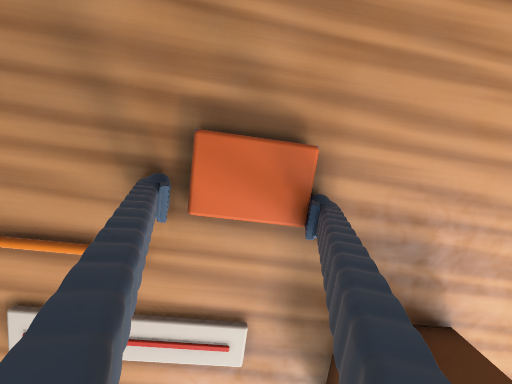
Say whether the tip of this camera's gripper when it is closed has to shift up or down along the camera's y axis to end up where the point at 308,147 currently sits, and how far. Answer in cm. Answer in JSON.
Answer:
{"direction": "up", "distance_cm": 6.1}

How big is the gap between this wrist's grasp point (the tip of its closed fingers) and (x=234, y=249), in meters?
0.058

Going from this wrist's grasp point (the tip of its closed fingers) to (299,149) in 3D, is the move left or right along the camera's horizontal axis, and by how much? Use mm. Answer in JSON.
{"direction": "right", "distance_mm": 64}

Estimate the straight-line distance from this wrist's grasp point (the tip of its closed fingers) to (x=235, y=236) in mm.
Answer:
42

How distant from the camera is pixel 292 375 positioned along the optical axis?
0.362m

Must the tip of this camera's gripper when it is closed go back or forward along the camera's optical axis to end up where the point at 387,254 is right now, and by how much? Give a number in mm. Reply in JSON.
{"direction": "forward", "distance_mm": 34}

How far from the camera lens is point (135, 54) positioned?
27.1cm

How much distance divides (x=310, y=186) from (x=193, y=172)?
123 millimetres

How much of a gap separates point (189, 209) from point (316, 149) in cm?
14.7

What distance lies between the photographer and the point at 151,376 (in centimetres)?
34.7

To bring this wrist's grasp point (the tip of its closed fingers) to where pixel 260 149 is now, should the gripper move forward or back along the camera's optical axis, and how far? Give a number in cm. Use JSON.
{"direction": "back", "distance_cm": 3.1}

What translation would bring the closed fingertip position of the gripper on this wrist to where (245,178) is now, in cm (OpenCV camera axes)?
(0.8, -2.9, -2.6)

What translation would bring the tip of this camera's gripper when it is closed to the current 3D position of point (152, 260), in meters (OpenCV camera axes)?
(-0.105, 0.067, 0.014)

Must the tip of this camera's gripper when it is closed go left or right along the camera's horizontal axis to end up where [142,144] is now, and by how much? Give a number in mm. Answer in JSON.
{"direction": "left", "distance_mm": 105}

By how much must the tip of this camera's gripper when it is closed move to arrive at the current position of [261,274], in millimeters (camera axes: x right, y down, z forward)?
(25, 88, 27)

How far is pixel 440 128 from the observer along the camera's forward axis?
30.9 cm

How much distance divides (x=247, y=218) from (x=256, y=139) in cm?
8.4

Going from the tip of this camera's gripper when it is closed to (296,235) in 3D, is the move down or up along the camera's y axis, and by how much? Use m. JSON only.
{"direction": "down", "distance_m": 0.038}

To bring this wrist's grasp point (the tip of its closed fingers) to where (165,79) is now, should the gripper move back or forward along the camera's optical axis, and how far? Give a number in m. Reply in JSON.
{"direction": "back", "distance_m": 0.024}

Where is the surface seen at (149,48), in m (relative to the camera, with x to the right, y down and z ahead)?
(-0.109, -0.147, 0.271)
